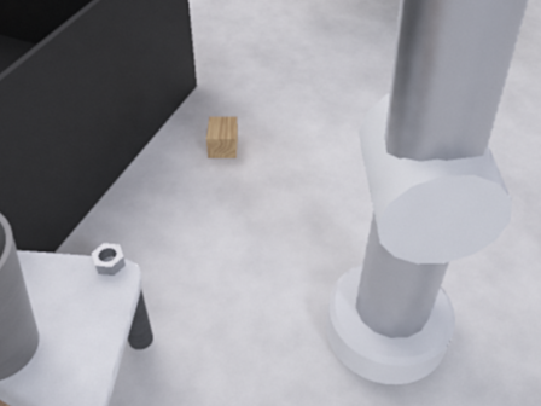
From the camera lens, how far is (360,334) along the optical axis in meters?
0.43

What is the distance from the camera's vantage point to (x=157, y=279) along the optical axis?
19.78 inches

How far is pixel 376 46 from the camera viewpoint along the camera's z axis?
0.75m

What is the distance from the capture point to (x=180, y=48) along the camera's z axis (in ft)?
2.07

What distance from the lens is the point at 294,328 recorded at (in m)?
0.47

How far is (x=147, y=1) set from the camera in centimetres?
54.7

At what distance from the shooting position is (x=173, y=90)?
2.101 ft

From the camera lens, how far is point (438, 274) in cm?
38.1

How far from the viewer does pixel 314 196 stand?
572 millimetres
